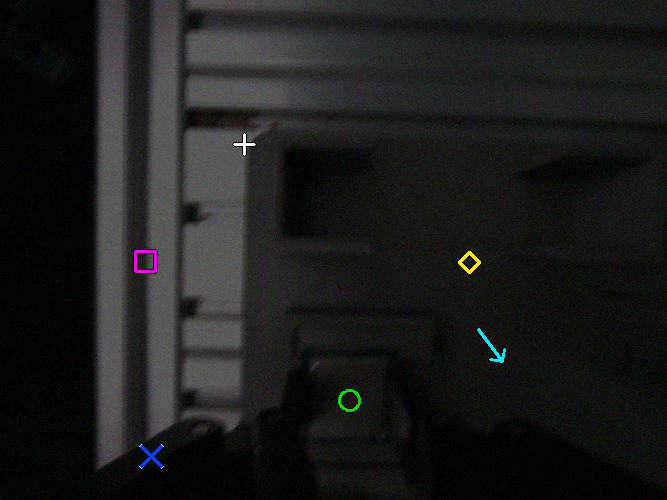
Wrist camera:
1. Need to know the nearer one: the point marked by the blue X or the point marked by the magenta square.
the point marked by the blue X
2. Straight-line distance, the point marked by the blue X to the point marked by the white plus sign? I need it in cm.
12.4 centimeters
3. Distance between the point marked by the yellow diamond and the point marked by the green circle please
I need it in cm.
7.3 centimeters
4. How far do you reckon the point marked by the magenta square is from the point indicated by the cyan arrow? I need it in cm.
15.7 centimeters
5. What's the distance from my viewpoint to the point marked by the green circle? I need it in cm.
15.5 centimeters
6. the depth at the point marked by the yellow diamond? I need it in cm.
16.9 centimeters
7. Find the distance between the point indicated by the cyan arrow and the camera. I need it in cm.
17.1 centimeters
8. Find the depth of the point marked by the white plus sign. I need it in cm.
17.2 centimeters
